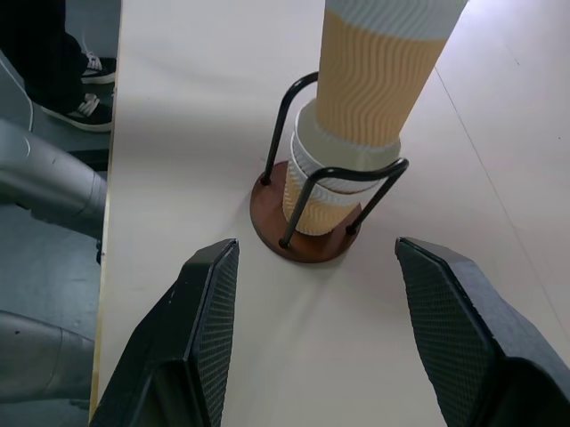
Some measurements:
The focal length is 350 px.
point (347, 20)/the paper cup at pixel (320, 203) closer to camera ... Point (347, 20).
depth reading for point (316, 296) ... 12in.
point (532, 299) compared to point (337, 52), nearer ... Point (337, 52).
